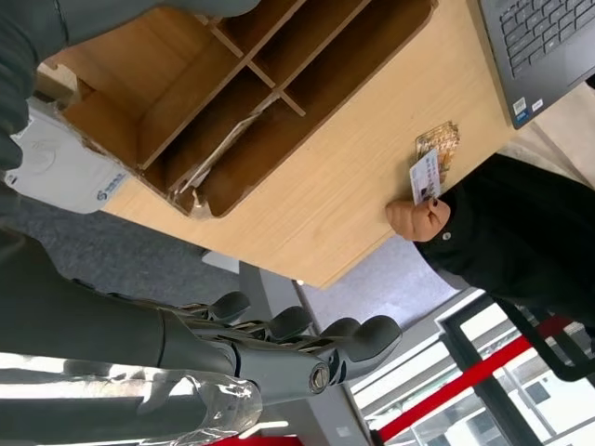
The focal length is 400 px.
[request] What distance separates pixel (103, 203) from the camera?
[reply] 38.0 cm.
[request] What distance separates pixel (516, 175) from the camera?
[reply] 78.9 cm.
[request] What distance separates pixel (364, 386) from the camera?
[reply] 402.0 cm.
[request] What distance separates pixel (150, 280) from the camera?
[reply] 176.5 cm.
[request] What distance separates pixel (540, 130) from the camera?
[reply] 75.1 cm.
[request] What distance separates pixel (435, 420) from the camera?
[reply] 370.3 cm.
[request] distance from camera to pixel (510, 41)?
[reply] 45.3 cm.
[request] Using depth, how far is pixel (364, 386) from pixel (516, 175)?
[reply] 368.4 cm.
